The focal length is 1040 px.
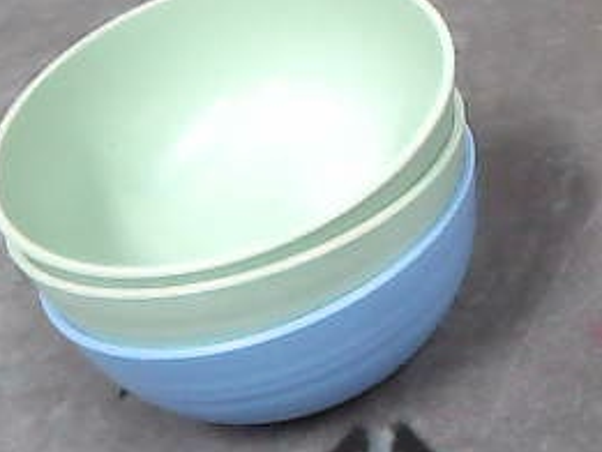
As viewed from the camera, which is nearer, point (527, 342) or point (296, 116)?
point (527, 342)

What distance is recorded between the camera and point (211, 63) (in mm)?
352

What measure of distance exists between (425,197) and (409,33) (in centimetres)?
6.5

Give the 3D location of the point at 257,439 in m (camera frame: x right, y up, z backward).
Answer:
(-0.013, -0.064, -0.311)

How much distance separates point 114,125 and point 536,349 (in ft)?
0.50

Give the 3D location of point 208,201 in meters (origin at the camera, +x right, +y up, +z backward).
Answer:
(-0.032, 0.008, -0.368)

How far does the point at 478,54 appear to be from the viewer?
461 millimetres

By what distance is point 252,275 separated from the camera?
0.25 metres

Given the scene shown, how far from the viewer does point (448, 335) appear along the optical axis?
32.1 cm

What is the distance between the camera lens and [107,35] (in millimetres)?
338

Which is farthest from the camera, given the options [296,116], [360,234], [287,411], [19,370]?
[19,370]

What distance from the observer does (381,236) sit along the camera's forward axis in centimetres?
25.7

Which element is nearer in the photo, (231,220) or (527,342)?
(527,342)

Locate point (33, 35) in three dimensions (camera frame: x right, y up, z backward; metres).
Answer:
(-0.163, 0.117, -0.658)

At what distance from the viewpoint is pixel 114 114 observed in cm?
34.3

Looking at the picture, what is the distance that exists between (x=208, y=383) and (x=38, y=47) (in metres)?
0.42

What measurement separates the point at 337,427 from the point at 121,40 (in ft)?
0.46

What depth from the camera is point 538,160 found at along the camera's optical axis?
0.38 m

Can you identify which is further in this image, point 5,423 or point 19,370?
point 19,370

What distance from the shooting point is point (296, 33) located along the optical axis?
34.2cm

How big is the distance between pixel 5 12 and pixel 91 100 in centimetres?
41.0

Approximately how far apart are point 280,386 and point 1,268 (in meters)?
0.21

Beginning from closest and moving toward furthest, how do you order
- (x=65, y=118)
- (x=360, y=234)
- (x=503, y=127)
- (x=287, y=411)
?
(x=360, y=234) < (x=287, y=411) < (x=65, y=118) < (x=503, y=127)
